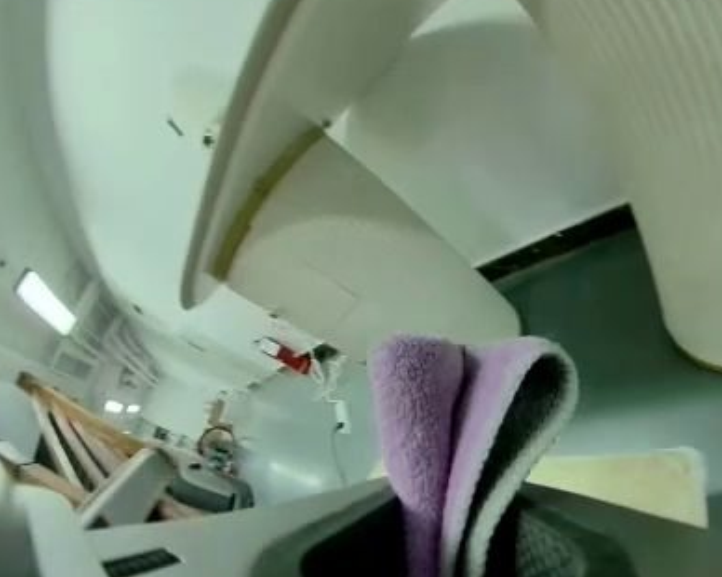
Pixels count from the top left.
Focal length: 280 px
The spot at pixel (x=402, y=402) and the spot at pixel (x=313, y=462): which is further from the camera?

The spot at pixel (x=313, y=462).

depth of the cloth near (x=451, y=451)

Approximately 7.4 centimeters.

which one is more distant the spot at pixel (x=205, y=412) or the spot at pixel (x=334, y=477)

The spot at pixel (x=205, y=412).

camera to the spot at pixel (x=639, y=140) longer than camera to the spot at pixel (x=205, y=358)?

No.

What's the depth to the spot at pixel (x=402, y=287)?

Approximately 55.9 centimeters.

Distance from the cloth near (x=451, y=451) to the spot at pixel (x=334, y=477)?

Approximately 138.5 centimeters.

